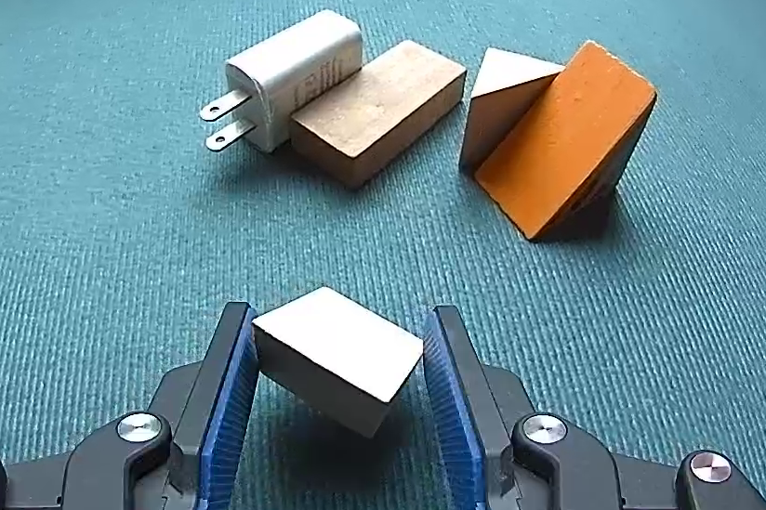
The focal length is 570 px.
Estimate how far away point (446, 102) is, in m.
0.19
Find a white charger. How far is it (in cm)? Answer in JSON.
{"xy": [277, 75], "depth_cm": 16.8}
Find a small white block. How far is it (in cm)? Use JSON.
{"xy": [323, 347], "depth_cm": 10.5}
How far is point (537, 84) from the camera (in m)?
0.17
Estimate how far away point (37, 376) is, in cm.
13.2
